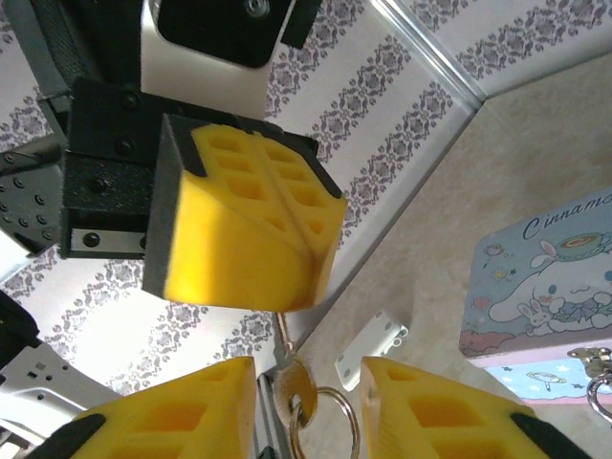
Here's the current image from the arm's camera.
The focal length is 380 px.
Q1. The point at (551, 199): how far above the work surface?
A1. It's 0 mm up.

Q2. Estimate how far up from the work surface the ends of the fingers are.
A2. I'd estimate 241 mm.

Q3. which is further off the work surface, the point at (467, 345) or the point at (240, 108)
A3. The point at (240, 108) is higher.

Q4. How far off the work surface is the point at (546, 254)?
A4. Its height is 75 mm.

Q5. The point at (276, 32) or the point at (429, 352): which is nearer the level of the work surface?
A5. It's the point at (429, 352).

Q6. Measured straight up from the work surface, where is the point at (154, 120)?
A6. Its height is 320 mm.

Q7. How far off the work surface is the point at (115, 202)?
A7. Its height is 314 mm.

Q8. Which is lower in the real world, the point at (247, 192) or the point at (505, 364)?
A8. The point at (505, 364) is lower.

